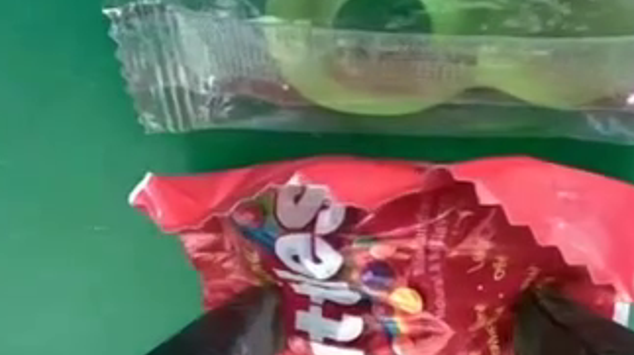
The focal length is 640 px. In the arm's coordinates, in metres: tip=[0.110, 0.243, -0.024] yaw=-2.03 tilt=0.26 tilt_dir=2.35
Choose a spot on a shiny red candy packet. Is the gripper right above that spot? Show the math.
Shiny red candy packet: at (401, 330)
Spot straight below the gripper: (414, 322)
Offset right in the picture: about -0.003 m
Offset up in the picture: about 0.004 m
Picture right, in the arm's axes = (cos(yaw), sin(yaw)) = (cos(-2.03), sin(-2.03)) = (-0.443, -0.896)
Picture up, in the arm's axes = (-sin(yaw), cos(yaw)) = (0.896, -0.443)
Move = offset right * picture right + offset up * picture up = -0.003 * (-0.443, -0.896) + 0.004 * (0.896, -0.443) = (0.005, 0.001) m
Goal = tip + move = (0.110, 0.243) + (0.005, 0.001) = (0.115, 0.244) m
Distance to move = sqrt(0.005^2 + 0.001^2) = 0.005 m
Lined up (within 0.02 m)? 0.005 < 0.02, so yes
